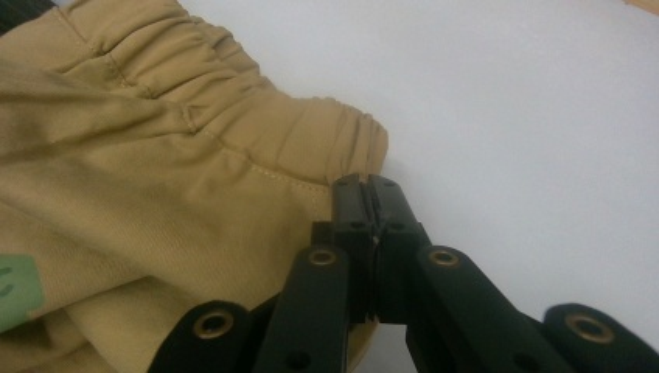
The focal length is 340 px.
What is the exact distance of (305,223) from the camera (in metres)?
0.137

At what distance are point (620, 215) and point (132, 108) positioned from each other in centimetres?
24.3

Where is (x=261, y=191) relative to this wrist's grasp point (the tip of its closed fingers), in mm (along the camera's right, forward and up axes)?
(-38, 34, 4)

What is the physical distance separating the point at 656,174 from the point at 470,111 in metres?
0.101

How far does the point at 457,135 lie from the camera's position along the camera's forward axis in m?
0.176

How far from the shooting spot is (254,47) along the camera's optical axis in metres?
0.193

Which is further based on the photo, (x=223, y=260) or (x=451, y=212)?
(x=451, y=212)

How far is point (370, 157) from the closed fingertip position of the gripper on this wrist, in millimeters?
39

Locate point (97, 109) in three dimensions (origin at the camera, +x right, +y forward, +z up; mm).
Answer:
(-112, 162, 37)

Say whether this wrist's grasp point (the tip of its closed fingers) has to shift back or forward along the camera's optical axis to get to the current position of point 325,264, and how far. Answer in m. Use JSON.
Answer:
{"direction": "back", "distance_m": 0.042}

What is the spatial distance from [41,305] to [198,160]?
0.077 meters

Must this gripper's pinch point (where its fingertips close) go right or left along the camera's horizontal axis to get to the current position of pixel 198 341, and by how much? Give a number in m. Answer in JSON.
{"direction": "left", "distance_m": 0.029}

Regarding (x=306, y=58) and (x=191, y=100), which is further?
(x=306, y=58)

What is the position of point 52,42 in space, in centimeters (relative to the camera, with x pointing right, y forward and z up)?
(-13.9, 16.9, 7.2)

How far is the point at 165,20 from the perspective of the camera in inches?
6.94

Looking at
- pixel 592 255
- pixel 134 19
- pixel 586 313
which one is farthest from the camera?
pixel 134 19

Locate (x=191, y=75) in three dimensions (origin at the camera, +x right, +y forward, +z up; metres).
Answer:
(-0.071, 0.173, 0.057)

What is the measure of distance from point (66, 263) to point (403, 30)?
208 mm

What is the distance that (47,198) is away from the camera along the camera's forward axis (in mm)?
115

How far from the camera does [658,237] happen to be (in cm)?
15.8

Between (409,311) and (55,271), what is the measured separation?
0.351ft

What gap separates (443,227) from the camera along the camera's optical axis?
15.1cm

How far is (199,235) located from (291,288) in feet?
0.226

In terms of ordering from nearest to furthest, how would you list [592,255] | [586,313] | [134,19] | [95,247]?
[586,313]
[95,247]
[592,255]
[134,19]

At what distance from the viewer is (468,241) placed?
149mm

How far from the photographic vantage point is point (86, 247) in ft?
0.369

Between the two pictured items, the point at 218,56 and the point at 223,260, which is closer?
the point at 223,260
